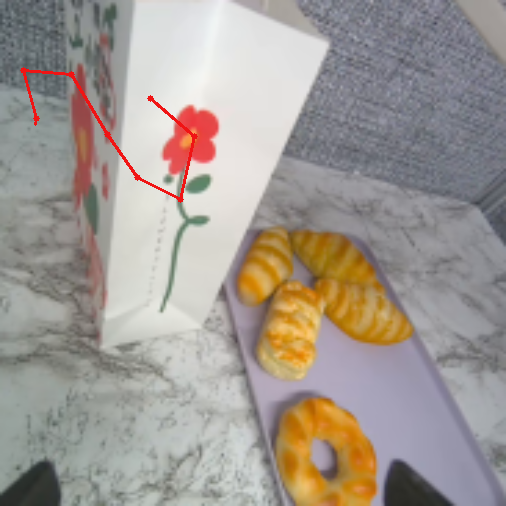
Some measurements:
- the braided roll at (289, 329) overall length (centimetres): 10.2
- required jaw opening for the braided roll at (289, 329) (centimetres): 5.9
